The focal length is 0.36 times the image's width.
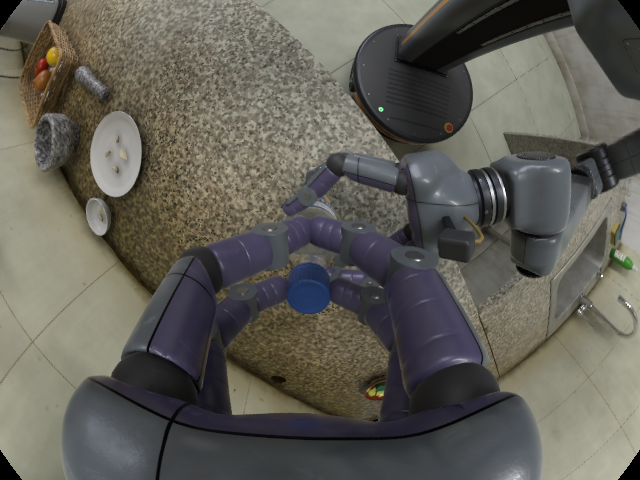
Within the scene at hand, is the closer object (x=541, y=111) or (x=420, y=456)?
(x=420, y=456)

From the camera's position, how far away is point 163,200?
1.161 feet

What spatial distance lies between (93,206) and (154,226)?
191 mm

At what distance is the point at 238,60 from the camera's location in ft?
0.882

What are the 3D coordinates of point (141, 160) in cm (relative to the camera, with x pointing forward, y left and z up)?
(32.1, 33.2, 14.8)

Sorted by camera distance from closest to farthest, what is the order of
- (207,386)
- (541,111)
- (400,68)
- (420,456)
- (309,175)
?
(420,456)
(207,386)
(309,175)
(400,68)
(541,111)

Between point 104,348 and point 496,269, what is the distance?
1.698m

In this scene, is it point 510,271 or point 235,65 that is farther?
point 510,271

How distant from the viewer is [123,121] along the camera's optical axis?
27.8 cm

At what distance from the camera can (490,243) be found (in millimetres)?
1264

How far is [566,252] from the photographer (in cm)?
42.6

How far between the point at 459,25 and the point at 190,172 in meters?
0.773

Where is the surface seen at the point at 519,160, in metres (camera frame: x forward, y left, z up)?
(0.154, -0.193, 0.077)

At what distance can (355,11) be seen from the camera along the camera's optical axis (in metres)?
0.802

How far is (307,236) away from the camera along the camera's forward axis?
13.1 centimetres

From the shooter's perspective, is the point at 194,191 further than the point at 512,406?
Yes

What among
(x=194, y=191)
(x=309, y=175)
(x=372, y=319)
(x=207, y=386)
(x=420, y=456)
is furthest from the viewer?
(x=194, y=191)

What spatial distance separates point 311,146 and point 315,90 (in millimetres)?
89

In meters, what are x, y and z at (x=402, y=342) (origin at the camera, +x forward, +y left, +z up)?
(0.057, -0.023, -0.029)

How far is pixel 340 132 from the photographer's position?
323mm

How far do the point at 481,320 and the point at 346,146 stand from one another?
564 mm

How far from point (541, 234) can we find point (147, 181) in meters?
0.582

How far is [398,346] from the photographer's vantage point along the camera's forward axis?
0.197 feet
